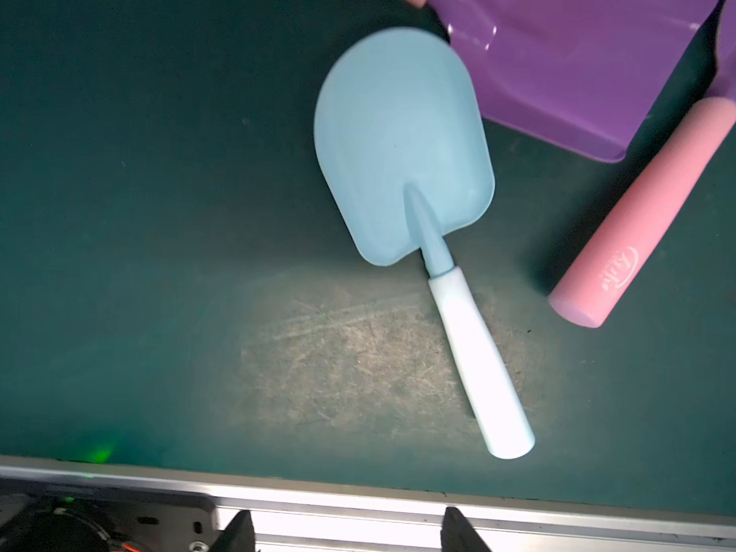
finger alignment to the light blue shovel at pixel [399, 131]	23 millimetres to the right and 88 millimetres up
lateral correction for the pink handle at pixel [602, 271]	Right
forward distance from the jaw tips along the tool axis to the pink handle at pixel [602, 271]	87 millimetres
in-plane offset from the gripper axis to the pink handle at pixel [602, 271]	119 millimetres to the right and 33 millimetres up
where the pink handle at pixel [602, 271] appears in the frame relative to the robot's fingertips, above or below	Above
